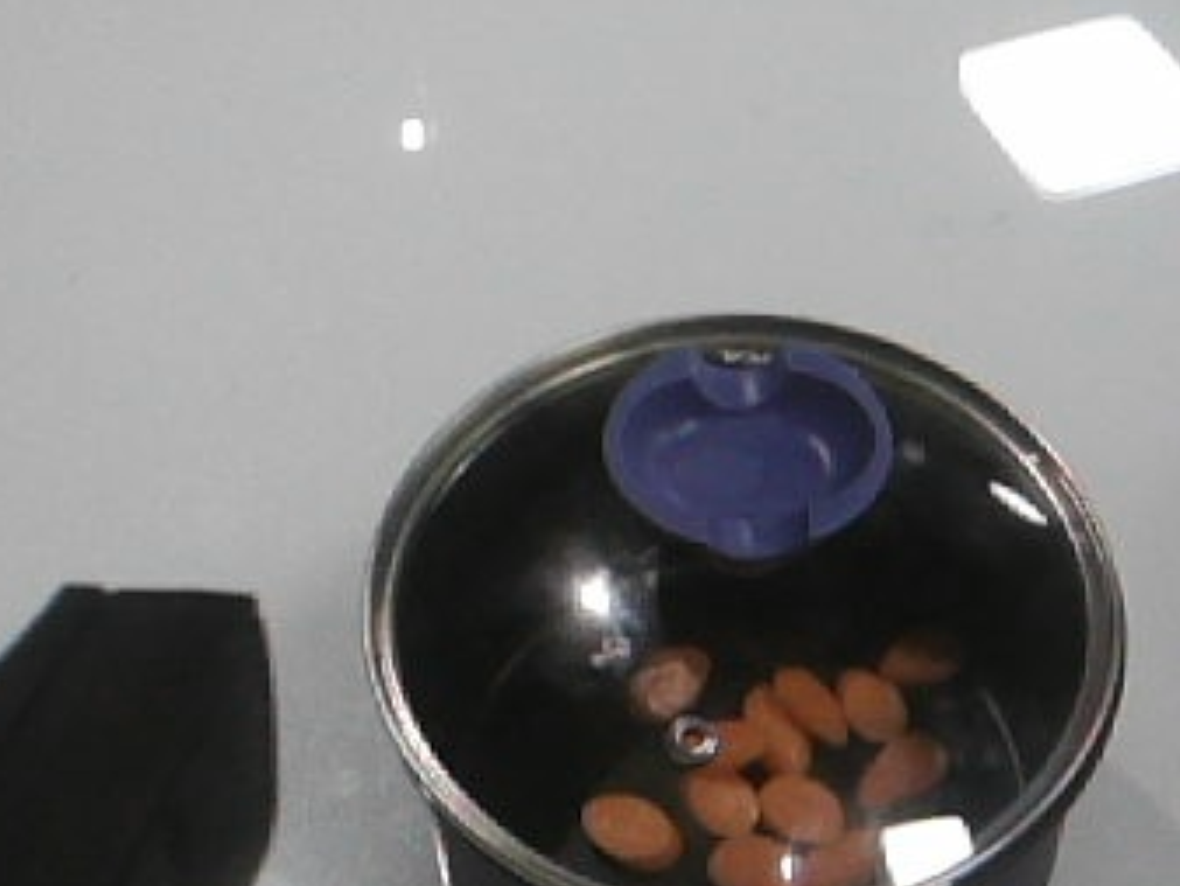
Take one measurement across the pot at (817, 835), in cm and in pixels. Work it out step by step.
True size ≈ 13.5 cm
Opposite edges: (444, 845), (1094, 761)
Apparent size = √((1094 - 444)² + (845 - 761)²) = 655 px
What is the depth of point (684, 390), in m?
0.371
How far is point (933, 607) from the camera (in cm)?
43.5
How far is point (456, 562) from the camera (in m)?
0.427
